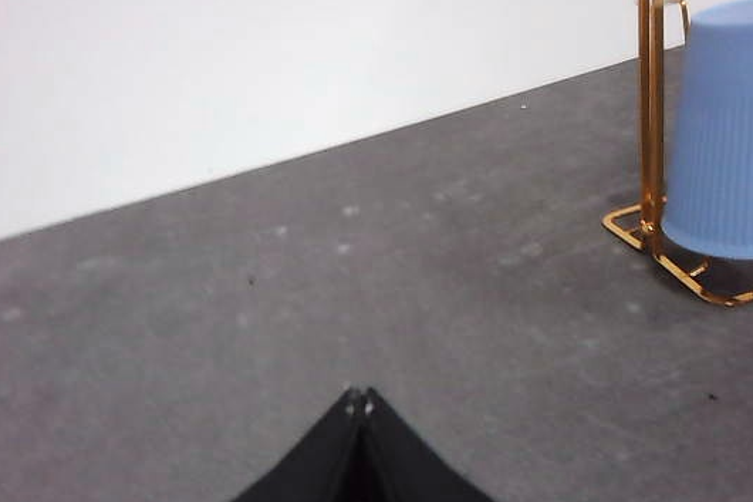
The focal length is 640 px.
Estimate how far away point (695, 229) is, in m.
0.327
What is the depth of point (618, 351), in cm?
34.1
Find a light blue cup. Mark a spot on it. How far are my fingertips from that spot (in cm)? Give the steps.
Where the fingertips would meet: at (359, 409), depth ≈ 13.3 cm
Light blue cup: at (736, 165), depth ≈ 30.0 cm
Forward = object depth - fingertip depth = 30.0 - 13.3 = 16.7 cm
Right of the fingertips ≈ 17.4 cm
Down from the fingertips ≈ -8.0 cm
Distance = √(forward² + right² + down²) = √(16.7² + 17.4² + (-8.0)²) = 25.4 cm
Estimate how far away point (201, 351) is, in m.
0.435
